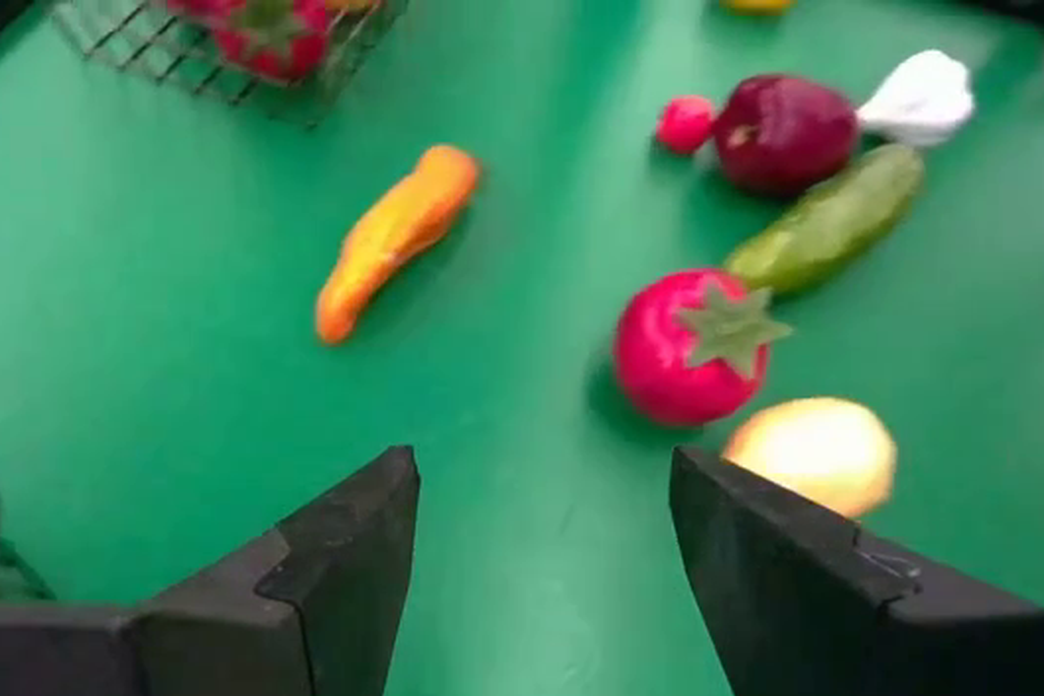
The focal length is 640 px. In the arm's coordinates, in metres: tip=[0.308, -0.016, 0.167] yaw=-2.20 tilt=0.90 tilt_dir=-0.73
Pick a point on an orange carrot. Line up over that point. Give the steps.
Orange carrot: at (406, 223)
Going straight down, the gripper lands at: (458, 632)
Error right in the image ≈ -0.034 m
Error up in the image ≈ 0.183 m
Image right, in the arm's axes = (cos(yaw), sin(yaw)) = (cos(-2.20), sin(-2.20)) = (-0.589, -0.808)
Image up, in the arm's axes = (-sin(yaw), cos(yaw)) = (0.808, -0.589)
Move = error right × image right + error up × image up = -0.034 × (-0.589, -0.808) + 0.183 × (0.808, -0.589) = (0.168, -0.080) m
Goal = tip + move = (0.308, -0.016) + (0.168, -0.080) = (0.476, -0.096) m
Distance to move = √(0.168² + (-0.080)²) = 0.186 m
Already lined up (within 0.02 m)? 0.186 ≥ 0.02, so no
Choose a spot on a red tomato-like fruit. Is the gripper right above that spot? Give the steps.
Red tomato-like fruit: at (694, 334)
Going straight down, the gripper lands at: (458, 632)
Error right in the image ≈ 0.090 m
Error up in the image ≈ 0.109 m
Image right, in the arm's axes = (cos(yaw), sin(yaw)) = (cos(-2.20), sin(-2.20)) = (-0.589, -0.808)
Image up, in the arm's axes = (-sin(yaw), cos(yaw)) = (0.808, -0.589)
Move = error right × image right + error up × image up = 0.090 × (-0.589, -0.808) + 0.109 × (0.808, -0.589) = (0.035, -0.137) m
Goal = tip + move = (0.308, -0.016) + (0.035, -0.137) = (0.343, -0.153) m
Distance to move = √(0.035² + (-0.137)²) = 0.141 m
Lined up (within 0.02 m)? 0.141 ≥ 0.02, so no
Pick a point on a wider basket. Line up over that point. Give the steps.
Wider basket: at (125, 32)
Going straight down, the gripper lands at: (458, 632)
Error right in the image ≈ -0.227 m
Error up in the image ≈ 0.351 m
Image right, in the arm's axes = (cos(yaw), sin(yaw)) = (cos(-2.20), sin(-2.20)) = (-0.589, -0.808)
Image up, in the arm's axes = (-sin(yaw), cos(yaw)) = (0.808, -0.589)
Move = error right × image right + error up × image up = -0.227 × (-0.589, -0.808) + 0.351 × (0.808, -0.589) = (0.417, -0.023) m
Goal = tip + move = (0.308, -0.016) + (0.417, -0.023) = (0.725, -0.039) m
Distance to move = √(0.417² + (-0.023)²) = 0.418 m
Already lined up (within 0.02 m)? 0.418 ≥ 0.02, so no
